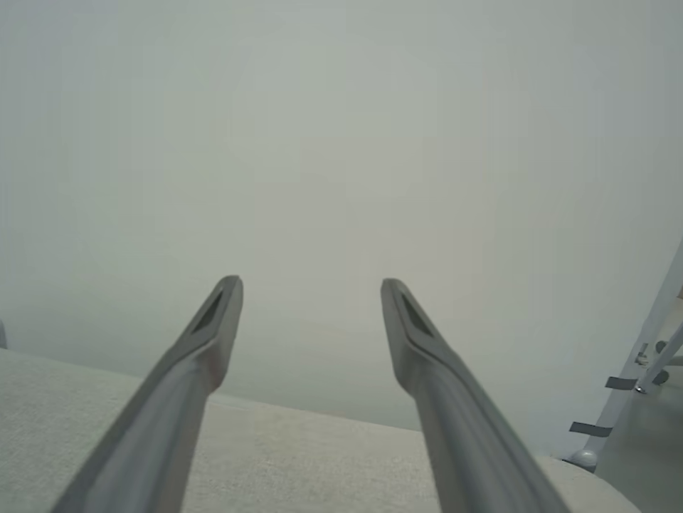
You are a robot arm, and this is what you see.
<question>Estimate depth: the spot at x=531, y=345.</question>
<answer>About 22.9 inches</answer>
<question>Looking at this photo, what's the depth of the spot at x=270, y=252?</question>
<answer>About 22.4 inches</answer>
<question>If you stretched a string from the spot at x=270, y=252 straight to the spot at x=531, y=345, how long would it be?</question>
<answer>About 17.2 inches</answer>
